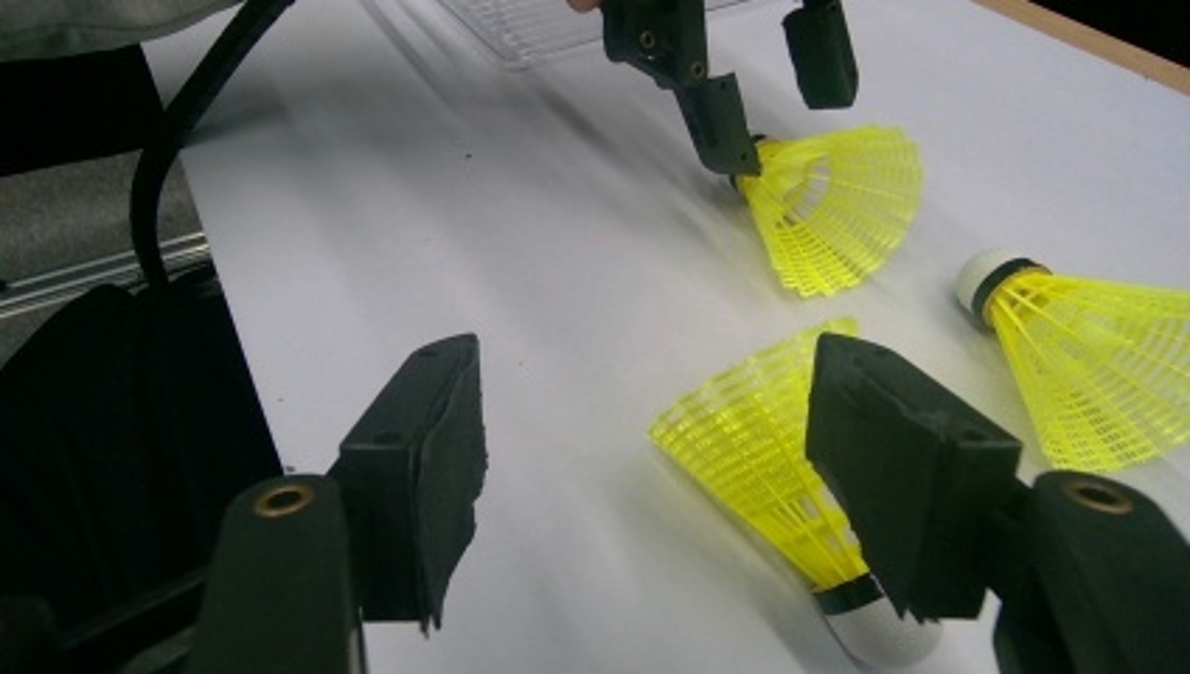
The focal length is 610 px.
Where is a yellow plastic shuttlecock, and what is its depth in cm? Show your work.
Pixel: (832, 195)
Edges: (755, 221), (919, 202)
Apparent size = √((919 - 755)² + (221 - 202)²) = 165 px
Real size ≈ 6.0 cm
Distance from the camera = focal length · real size / apparent size = 610 · 6.0 / 165 = 22.2 cm
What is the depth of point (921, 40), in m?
0.384
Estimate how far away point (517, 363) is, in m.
0.210
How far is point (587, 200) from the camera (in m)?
0.268
